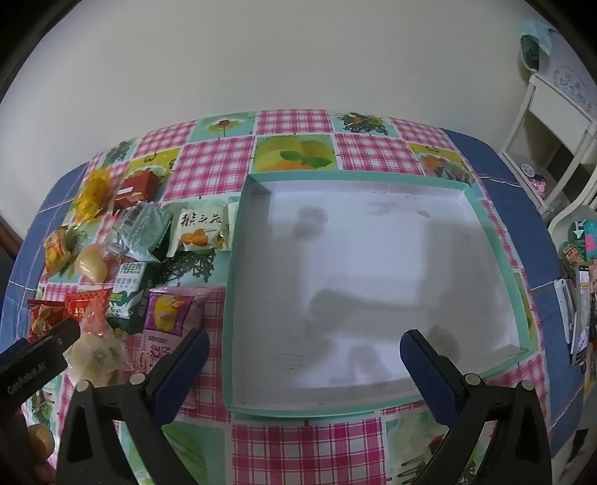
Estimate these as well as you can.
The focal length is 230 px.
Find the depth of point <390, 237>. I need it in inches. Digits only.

9.2

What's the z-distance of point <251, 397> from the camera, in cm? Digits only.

15.9

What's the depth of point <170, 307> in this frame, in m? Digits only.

0.161

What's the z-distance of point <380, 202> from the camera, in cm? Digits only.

25.6

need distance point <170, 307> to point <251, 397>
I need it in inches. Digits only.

3.8

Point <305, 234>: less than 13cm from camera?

No.

